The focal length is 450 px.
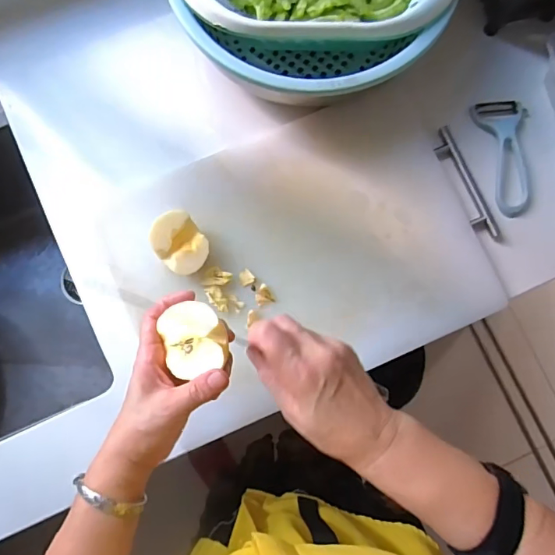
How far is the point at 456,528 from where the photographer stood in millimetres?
313

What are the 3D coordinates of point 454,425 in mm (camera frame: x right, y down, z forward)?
(525, 441, 1321)

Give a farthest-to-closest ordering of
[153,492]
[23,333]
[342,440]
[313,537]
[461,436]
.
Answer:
[461,436] → [153,492] → [23,333] → [313,537] → [342,440]

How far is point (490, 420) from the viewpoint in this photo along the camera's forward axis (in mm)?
1315

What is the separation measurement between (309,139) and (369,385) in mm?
322

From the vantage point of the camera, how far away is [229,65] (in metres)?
0.462

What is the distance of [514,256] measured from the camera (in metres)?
0.535

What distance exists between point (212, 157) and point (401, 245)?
0.245 metres

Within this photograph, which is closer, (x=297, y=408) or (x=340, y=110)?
(x=297, y=408)

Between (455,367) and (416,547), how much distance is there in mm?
939

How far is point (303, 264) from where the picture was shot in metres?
0.530

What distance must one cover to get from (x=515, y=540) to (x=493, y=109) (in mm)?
474

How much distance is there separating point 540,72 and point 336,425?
1.706 ft

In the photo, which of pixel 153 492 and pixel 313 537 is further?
pixel 153 492

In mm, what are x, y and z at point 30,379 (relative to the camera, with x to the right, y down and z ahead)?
(-398, 165, 729)

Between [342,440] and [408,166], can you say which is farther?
[408,166]

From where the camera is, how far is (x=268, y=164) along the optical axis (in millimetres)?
544

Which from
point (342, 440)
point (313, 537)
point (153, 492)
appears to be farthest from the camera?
point (153, 492)

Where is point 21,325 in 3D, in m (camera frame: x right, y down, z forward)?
(-0.422, 0.080, 0.748)

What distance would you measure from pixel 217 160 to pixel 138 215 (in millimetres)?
113

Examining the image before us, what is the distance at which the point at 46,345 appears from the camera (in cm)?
73.8

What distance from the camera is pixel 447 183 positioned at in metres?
0.531

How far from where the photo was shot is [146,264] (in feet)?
1.693
